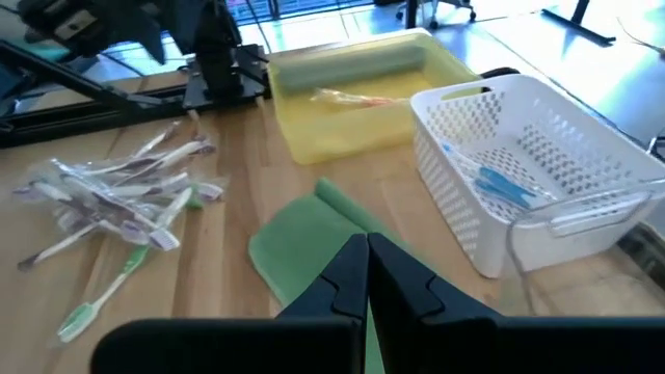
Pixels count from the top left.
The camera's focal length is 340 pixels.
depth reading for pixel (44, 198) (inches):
16.3
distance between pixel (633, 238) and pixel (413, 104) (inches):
8.9
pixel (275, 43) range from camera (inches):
111.4
